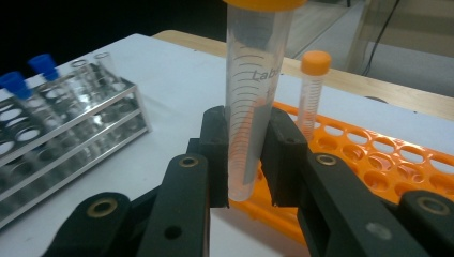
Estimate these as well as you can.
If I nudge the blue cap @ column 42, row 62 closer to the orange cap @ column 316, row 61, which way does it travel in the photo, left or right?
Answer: right
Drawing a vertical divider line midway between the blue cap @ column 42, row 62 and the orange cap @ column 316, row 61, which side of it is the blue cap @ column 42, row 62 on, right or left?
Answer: left
